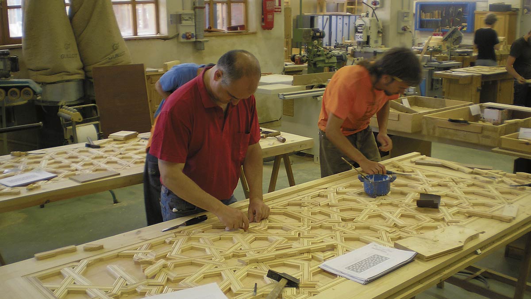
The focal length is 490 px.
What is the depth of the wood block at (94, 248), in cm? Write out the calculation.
Opposite edges: (82, 248), (103, 247)
Real size across the line of sight ~ 8.2 cm
Size in the image = sqrt((103 - 82)**2 + (248 - 247)**2) = 21 px
Depth = focal length * real size / size in the image = 490 * 8.2 / 21 = 191.3 cm
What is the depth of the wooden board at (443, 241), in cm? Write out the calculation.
Opposite edges: (394, 246), (482, 232)
Real size across the line of sight ~ 35.6 cm
Size in the image = sqrt((482 - 394)**2 + (246 - 232)**2) = 89 px
Depth = focal length * real size / size in the image = 490 * 35.6 / 89 = 196.0 cm
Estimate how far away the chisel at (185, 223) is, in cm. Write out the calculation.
Opposite edges: (161, 231), (207, 216)
Real size across the line of sight ~ 21.5 cm
Size in the image = sqrt((207 - 161)**2 + (231 - 216)**2) = 48 px
Depth = focal length * real size / size in the image = 490 * 21.5 / 48 = 219.5 cm
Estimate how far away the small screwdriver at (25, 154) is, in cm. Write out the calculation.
Opposite edges: (10, 153), (44, 153)
Real size across the line of sight ~ 24.6 cm
Size in the image = 44 - 10 = 34 px
Depth = focal length * real size / size in the image = 490 * 24.6 / 34 = 354.5 cm
